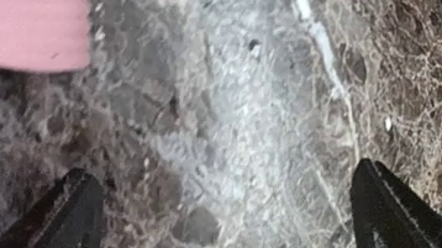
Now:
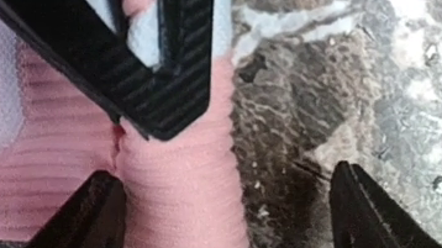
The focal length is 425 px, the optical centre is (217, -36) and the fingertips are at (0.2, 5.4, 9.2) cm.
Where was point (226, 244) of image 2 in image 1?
[78, 49]
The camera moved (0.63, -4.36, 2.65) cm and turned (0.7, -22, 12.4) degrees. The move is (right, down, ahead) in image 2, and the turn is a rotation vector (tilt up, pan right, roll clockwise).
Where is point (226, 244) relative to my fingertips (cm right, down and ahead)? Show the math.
Match in image 1: (78, 49)
Lens distortion: too large to triangulate
Depth by eye ≈ 8.8 cm
Right of the camera ≈ 0.2 cm
Down from the camera ≈ 6.9 cm
From the fingertips = (right, down, depth) - fingertips = (0.2, 6.9, 8.8) - (0.2, 5.4, 9.2) = (0.0, 1.5, -0.4) cm
Between the fingers? maybe
